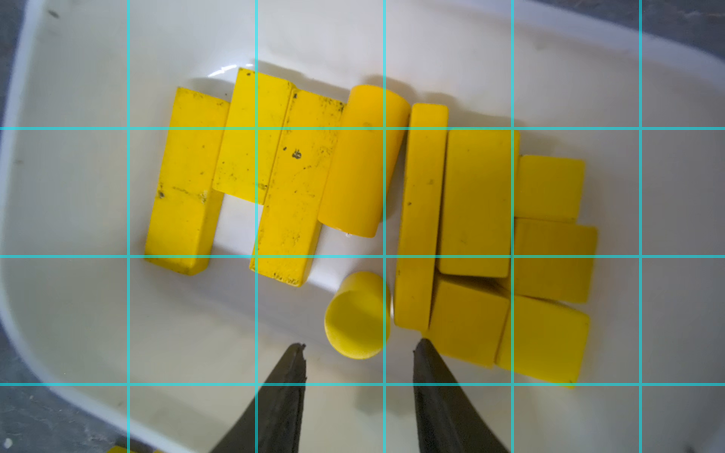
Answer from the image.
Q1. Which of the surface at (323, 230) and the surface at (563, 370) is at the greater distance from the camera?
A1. the surface at (323, 230)

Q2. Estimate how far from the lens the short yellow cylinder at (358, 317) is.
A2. 4.4 inches

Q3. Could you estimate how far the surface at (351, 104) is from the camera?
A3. 4.5 inches

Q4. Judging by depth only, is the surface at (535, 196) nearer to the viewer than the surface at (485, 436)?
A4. no

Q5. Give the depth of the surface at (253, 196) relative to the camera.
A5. 5.1 inches

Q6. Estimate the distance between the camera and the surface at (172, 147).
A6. 5.2 inches

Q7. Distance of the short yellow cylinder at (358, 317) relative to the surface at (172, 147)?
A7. 4.9 inches

